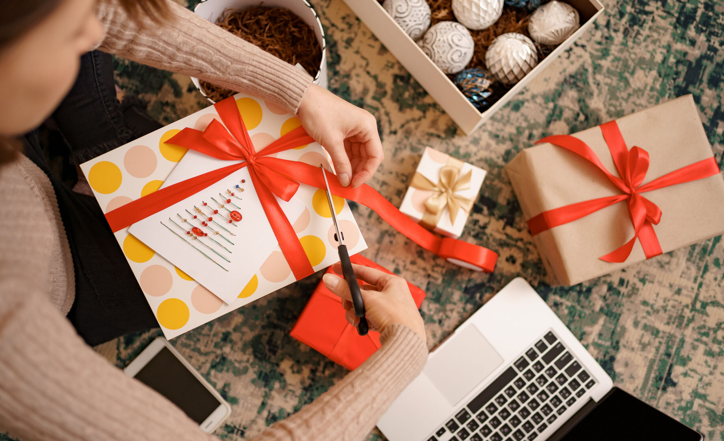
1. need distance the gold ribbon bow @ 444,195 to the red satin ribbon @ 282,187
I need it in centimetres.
About 25.5 centimetres.
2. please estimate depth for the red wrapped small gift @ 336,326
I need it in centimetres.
About 66.0 centimetres.
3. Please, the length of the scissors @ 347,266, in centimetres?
I'd guess 19.7 centimetres.
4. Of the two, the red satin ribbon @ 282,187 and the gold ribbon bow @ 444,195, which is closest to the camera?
Closer: the red satin ribbon
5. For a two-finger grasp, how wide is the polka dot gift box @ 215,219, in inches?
Somewhere near 9.7 inches.
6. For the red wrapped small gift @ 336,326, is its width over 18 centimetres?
No.
